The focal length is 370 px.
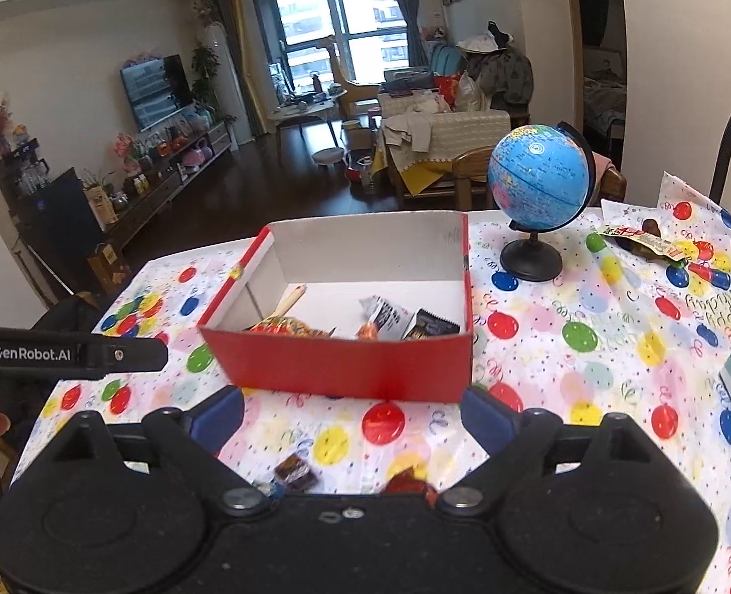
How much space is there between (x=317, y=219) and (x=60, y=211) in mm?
2313

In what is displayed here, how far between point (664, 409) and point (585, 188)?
0.28 meters

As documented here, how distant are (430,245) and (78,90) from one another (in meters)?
3.38

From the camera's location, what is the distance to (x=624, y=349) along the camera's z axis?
0.37 m

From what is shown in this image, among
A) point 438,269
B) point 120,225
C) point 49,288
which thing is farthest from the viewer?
point 120,225

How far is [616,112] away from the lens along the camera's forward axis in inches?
97.48

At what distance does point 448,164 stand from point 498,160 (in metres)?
1.69

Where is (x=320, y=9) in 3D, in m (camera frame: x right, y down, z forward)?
(-0.556, -3.731, 3.776)

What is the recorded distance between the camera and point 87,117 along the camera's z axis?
2.23 metres

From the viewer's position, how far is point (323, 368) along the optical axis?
0.37 m

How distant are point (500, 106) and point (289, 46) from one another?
371.1 cm

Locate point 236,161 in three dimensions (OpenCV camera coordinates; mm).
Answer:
(-1473, -1564, 3923)

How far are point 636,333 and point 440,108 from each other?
2.00 meters

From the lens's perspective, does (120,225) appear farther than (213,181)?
No

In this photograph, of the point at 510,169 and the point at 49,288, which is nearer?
the point at 510,169

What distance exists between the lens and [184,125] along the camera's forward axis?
3.57 meters

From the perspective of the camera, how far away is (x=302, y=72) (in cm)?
434.5

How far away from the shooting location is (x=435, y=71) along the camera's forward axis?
3.27 metres

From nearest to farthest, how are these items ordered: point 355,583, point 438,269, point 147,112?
1. point 355,583
2. point 438,269
3. point 147,112

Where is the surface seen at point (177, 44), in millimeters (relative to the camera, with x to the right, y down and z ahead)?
(-2204, -3012, 3272)

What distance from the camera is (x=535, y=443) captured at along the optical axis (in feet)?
0.24

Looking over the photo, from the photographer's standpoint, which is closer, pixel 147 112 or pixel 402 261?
pixel 402 261

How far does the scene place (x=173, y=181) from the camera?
3.06 metres
